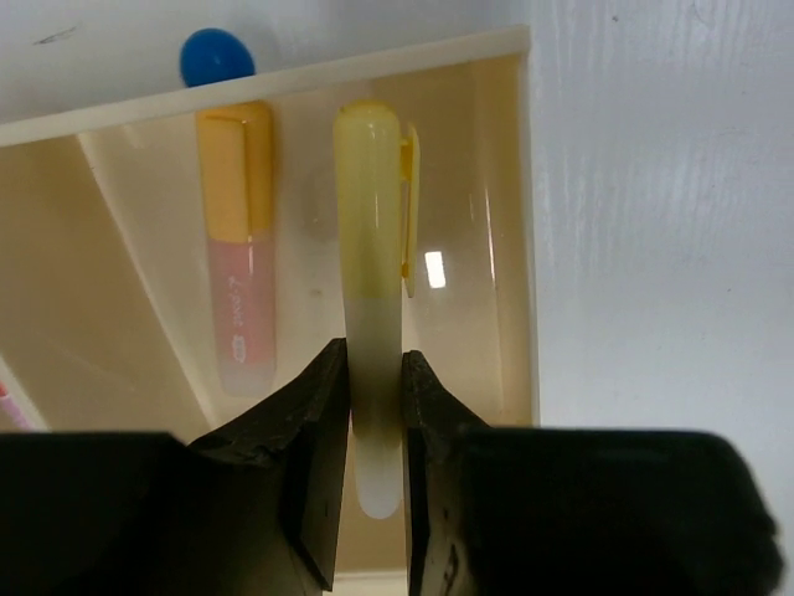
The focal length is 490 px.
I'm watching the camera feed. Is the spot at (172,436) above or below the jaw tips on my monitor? Below
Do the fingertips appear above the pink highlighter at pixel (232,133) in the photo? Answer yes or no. No
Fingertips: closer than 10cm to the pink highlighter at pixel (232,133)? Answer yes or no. Yes
